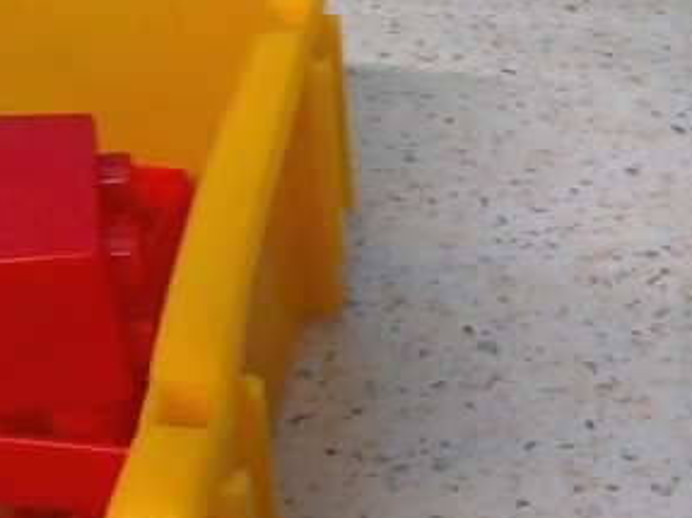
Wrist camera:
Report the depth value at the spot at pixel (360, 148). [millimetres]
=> 282 millimetres or so.
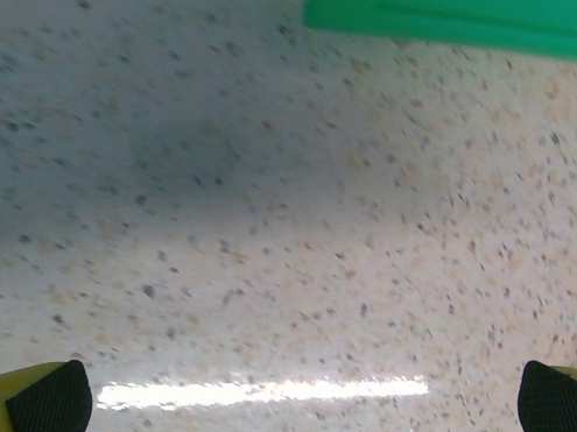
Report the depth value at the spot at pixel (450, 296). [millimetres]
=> 167 millimetres or so.
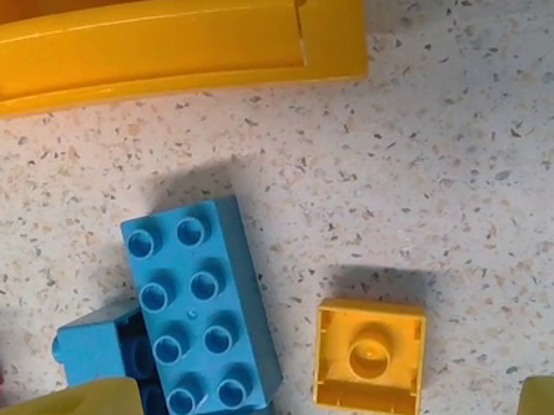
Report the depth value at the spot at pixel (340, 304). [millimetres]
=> 171 millimetres or so.
